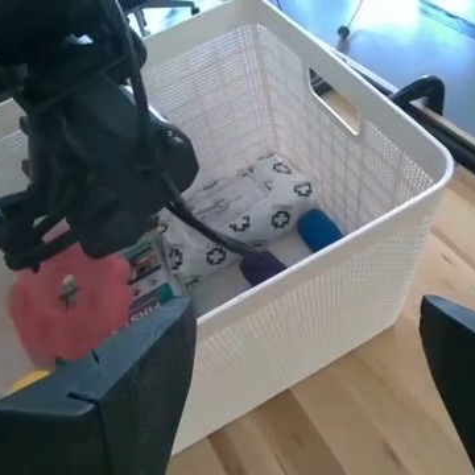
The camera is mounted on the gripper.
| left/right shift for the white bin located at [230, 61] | left by 2.3 inches |
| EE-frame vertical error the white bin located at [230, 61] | up by 2.8 inches |
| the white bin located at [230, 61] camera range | 17.4 inches |
